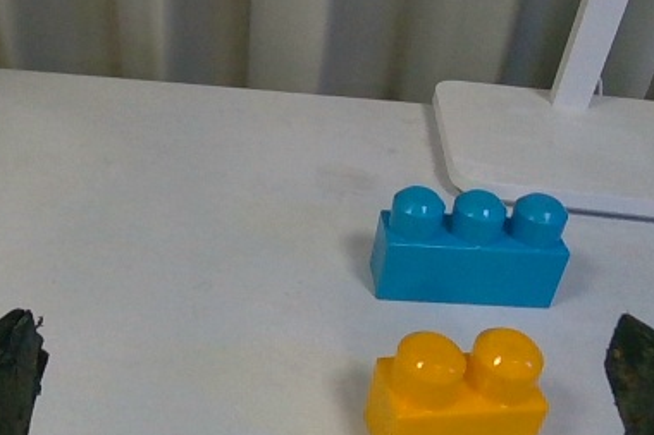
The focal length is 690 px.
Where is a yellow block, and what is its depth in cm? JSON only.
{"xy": [456, 399], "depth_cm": 26.7}
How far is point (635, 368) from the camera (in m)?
0.092
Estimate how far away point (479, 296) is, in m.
0.373
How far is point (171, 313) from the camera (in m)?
0.361
